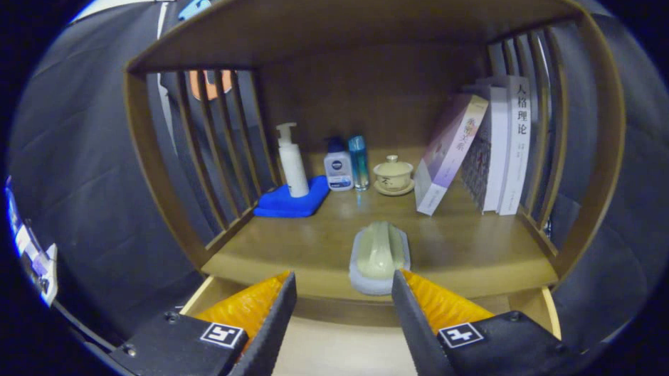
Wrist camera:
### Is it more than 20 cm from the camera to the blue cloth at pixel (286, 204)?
Yes.

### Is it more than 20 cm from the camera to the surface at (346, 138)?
Yes.

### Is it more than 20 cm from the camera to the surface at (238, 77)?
Yes.

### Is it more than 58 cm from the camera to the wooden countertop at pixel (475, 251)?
No.

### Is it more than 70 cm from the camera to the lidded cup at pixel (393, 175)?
No.

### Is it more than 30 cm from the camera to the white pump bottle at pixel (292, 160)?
Yes.

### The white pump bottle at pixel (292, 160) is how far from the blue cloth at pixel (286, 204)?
10.7 cm.

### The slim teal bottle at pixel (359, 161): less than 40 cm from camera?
No.

